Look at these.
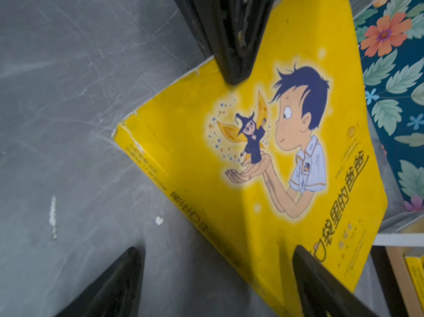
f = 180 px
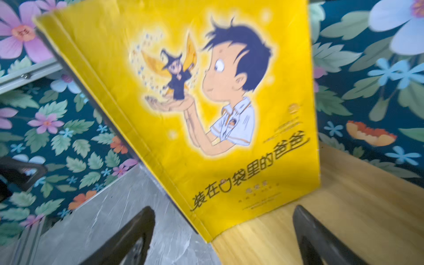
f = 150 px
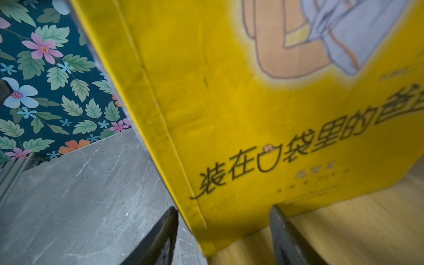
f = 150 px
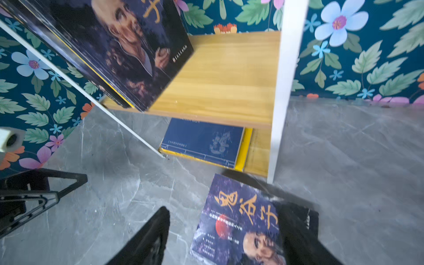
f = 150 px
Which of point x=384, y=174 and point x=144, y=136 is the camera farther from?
point x=144, y=136
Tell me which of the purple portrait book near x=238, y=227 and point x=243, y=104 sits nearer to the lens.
point x=243, y=104
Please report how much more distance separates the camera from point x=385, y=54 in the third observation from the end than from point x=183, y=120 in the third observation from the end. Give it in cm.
7.5
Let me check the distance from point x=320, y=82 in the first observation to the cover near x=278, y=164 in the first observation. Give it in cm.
7.6
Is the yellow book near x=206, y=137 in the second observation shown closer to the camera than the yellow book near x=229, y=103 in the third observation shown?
No.
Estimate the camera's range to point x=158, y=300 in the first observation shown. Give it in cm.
10.2
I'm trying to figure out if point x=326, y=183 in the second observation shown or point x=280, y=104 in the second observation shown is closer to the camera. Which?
point x=280, y=104 in the second observation shown
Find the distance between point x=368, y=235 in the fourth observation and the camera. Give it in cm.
26.1
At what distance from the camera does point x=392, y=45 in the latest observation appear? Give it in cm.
31.3
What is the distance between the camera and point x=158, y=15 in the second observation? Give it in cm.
8.7
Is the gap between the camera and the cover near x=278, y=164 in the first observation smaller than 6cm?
No.
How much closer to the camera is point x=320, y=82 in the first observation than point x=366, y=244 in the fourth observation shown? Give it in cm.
11.6
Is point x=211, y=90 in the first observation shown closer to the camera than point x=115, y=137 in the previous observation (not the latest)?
Yes.
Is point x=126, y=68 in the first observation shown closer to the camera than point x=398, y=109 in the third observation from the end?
Yes.
